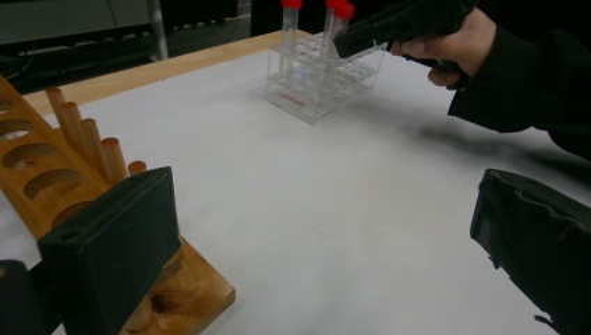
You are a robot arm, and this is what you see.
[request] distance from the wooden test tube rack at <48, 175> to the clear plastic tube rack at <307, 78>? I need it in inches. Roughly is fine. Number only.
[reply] 11
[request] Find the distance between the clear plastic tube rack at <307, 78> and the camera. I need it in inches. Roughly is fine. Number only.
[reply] 14
